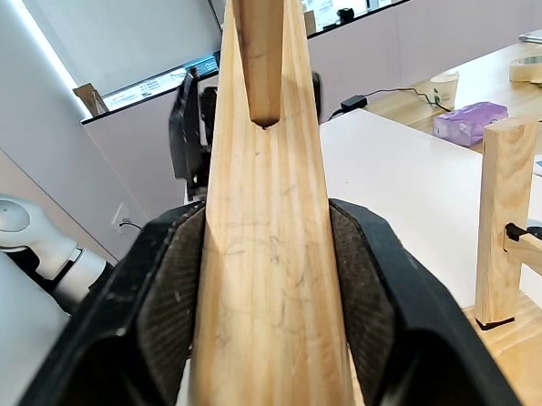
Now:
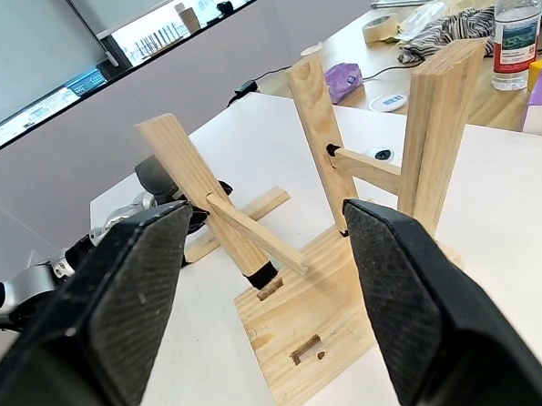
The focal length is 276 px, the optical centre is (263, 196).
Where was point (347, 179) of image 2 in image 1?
[515, 268]
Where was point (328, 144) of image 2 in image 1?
[509, 223]
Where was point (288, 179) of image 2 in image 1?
[398, 221]
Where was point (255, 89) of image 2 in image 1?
[363, 106]
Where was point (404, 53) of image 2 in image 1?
out of view
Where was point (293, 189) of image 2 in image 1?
[404, 235]
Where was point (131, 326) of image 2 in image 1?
on the gripper
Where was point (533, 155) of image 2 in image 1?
out of view
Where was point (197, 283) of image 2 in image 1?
hidden
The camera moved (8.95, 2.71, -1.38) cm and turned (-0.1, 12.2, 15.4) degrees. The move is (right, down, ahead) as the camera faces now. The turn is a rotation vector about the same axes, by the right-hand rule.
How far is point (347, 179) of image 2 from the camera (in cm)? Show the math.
In image 1: (515, 268)
Lens distortion: small
Without the rotation = (515, 268) rotated by (0.1, -12.2, -15.4) degrees = (432, 205)
Parallax in x = 432 - 347 = 85 px
Pixels from centre = 432 - 263 = 169 px
Depth = (focal length * move right - pixels from centre * move ahead) / parallax = (276 * 8.95 - 169 * (-1.38)) / 85 = (2470.2 - (-233.22)) / 85 = 2703.42 / 85 = 31.8 cm
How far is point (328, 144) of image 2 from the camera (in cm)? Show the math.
In image 1: (509, 223)
Lens distortion: small
Without the rotation = (509, 223) rotated by (0.1, -12.2, -15.4) degrees = (418, 169)
Parallax in x = 418 - 328 = 90 px
Pixels from centre = 418 - 263 = 155 px
Depth = (focal length * move right - pixels from centre * move ahead) / parallax = (276 * 8.95 - 155 * (-1.38)) / 90 = (2470.2 - (-213.9)) / 90 = 2684.1 / 90 = 29.8 cm
